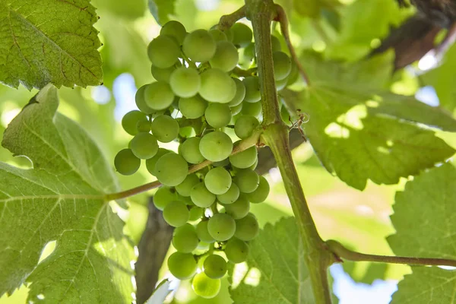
Is the grape bunch at (203, 133) in excess of 27 in from the lens?
=> No
Which of these two is further from the camera: the grape stem at (191, 169), point (409, 169)?
=> Looking at the grape stem at (191, 169) and point (409, 169), the one further back is point (409, 169).
For this image, determine the depth of the green grape at (216, 86).
=> Relative to the camera, the green grape at (216, 86) sits at a depth of 14 in.
From where this photo was taken, how far away is point (400, 207)?
=> From the lens, point (400, 207) is about 18 in away.
Is the camera more than 14 in away from point (350, 139)?
=> Yes
how far away is the green grape at (216, 86) from point (409, 169)
=> The green grape at (216, 86) lies at a distance from point (409, 169) of about 7 in.
How far off is the grape bunch at (203, 133) from point (350, 139)?
=> In the real scene, point (350, 139) and the grape bunch at (203, 133) are separated by 6 in, point to point.
Compute the depth of point (245, 220) in camera coordinates.
=> The camera sees point (245, 220) at a depth of 16 in.
